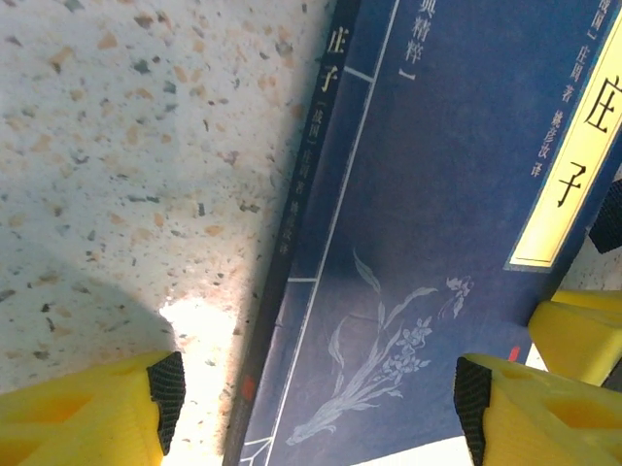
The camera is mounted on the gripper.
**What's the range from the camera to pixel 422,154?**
Maybe 4.1 in.

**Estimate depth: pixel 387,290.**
It's about 4.6 in away.

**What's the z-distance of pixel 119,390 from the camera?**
Around 2.8 in.

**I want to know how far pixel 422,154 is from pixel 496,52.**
roughly 1.4 in

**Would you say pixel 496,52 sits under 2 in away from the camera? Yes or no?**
No

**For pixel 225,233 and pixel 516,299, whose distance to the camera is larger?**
That's pixel 516,299.

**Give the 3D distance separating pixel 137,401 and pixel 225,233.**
Roughly 1.6 in.

